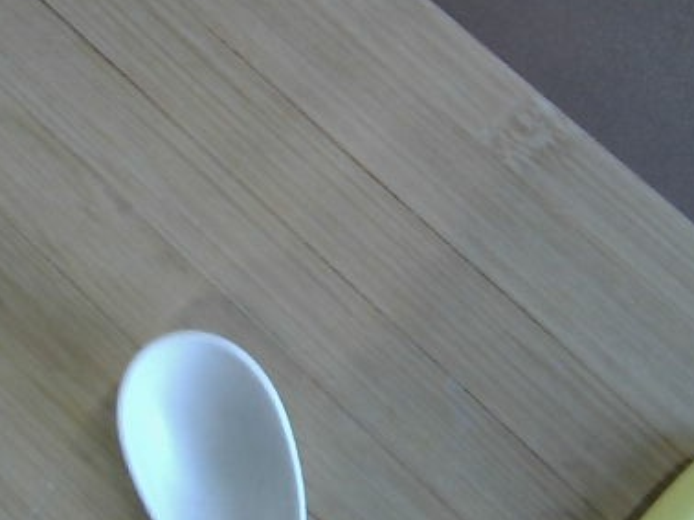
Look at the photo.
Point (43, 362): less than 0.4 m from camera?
yes
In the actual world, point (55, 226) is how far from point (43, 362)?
0.033 m
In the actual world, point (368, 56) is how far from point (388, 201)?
0.036 m
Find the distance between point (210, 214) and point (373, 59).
0.054 m
